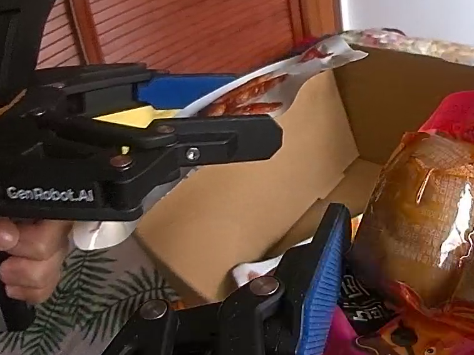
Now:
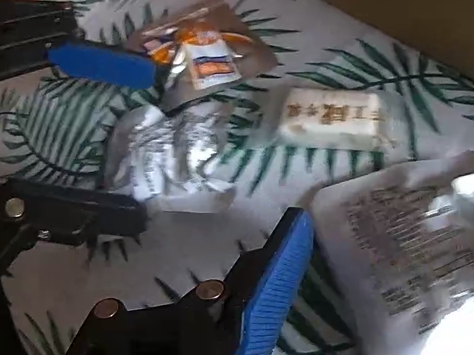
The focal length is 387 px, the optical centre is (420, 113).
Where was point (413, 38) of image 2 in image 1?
out of view
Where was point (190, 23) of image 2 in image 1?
out of view
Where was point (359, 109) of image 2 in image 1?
out of view
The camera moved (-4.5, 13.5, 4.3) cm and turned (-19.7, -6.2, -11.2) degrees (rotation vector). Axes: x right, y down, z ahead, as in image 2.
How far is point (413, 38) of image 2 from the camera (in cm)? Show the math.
In image 1: out of view, so can't triangulate
Depth by eye ≈ 18.6 cm
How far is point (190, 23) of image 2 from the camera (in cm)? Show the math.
In image 1: out of view, so can't triangulate
Depth by eye ≈ 18.7 cm
